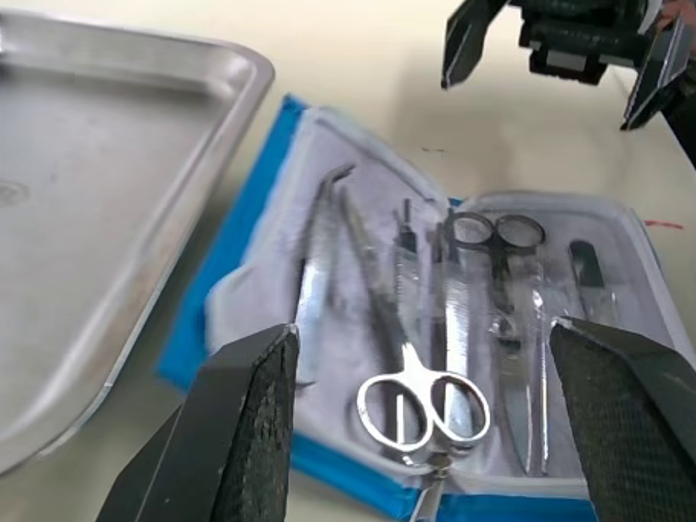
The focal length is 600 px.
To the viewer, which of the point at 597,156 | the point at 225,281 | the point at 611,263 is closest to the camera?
the point at 225,281

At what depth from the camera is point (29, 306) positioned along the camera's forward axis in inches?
8.81

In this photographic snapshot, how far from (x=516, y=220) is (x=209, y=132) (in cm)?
16.7

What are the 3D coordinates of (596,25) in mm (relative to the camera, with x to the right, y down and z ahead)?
(117, -111, 280)

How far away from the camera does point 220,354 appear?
0.082 meters

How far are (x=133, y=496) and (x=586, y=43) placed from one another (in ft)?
0.949

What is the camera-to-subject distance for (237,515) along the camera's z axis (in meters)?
0.061

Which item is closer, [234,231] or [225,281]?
[225,281]

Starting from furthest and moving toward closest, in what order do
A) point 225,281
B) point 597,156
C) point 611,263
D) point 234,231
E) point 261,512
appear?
point 597,156 → point 611,263 → point 234,231 → point 225,281 → point 261,512

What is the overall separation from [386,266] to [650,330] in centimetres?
10.6

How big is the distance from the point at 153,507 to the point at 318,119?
22.1 cm

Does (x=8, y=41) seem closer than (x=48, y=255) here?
No

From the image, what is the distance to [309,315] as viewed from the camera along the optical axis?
0.648 ft

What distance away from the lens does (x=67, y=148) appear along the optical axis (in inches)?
12.17

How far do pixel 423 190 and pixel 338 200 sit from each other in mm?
50

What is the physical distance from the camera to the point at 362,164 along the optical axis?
0.266m

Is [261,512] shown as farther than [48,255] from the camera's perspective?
No

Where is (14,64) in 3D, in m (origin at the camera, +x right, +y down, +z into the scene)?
(-0.207, -0.121, 0.379)

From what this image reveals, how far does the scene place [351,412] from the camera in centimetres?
18.2

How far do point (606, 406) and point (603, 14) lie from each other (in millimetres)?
251

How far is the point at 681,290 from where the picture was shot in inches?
10.04

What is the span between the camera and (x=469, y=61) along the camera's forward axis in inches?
10.85

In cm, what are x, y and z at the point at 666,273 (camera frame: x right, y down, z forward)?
(14.4, 0.6, 26.4)
